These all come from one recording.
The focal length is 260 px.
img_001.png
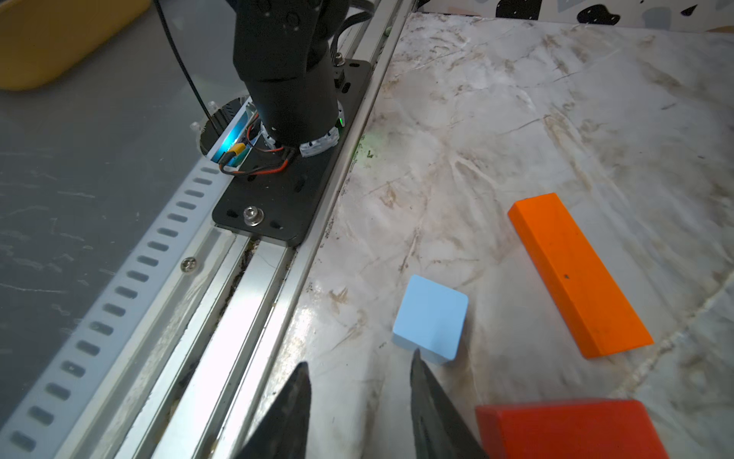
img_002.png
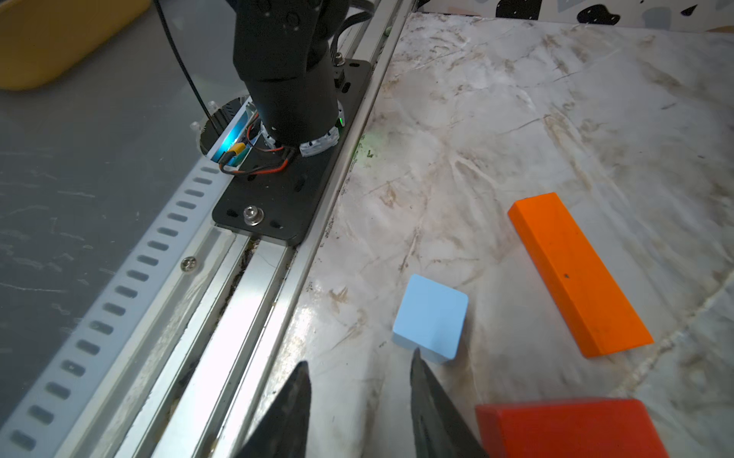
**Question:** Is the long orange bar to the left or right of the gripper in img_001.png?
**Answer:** right

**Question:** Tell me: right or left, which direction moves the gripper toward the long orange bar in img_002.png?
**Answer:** right

